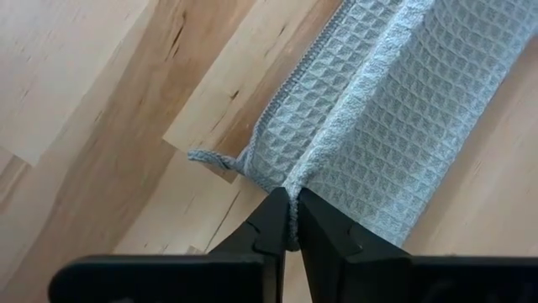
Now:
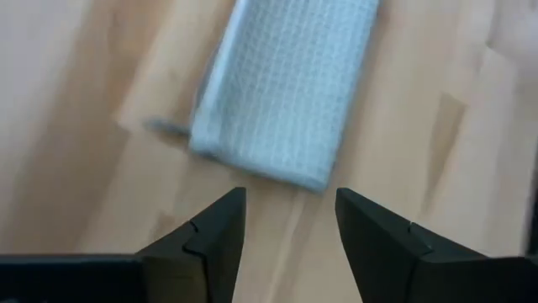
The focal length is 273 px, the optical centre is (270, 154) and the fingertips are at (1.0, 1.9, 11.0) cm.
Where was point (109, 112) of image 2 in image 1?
[159, 129]
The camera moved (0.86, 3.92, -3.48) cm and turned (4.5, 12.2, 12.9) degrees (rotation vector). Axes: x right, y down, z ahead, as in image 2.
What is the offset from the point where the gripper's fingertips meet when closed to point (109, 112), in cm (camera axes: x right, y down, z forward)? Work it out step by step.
Match in image 1: (159, 129)
Lens distortion: small
Corrected for the turn = (159, 129) rotated by (-4.5, -12.2, -12.9) degrees = (83, 184)
Shift in y = 184 - 112 = 72 px
Pixels from centre = 184 - 154 = 30 px
Depth = (focal length * move down - pixels from centre * move ahead) / shift = (273 * 3.92 - 30 * (-3.48)) / 72 = (1070.16 - (-104.4)) / 72 = 1174.56 / 72 = 16.3 cm
Right of the camera = (x - centre x) * depth / focal length = (109 - 270) * 16.3 / 273 = -9.6 cm
Down from the camera = (y - centre y) * depth / focal length = (112 - 154) * 16.3 / 273 = -2.5 cm
Offset = (right, down, depth) - fingertips = (-9.6, -2.5, 16.3) - (1.0, 1.9, 11.0) = (-10.6, -4.4, 5.3) cm
Between the fingers? no
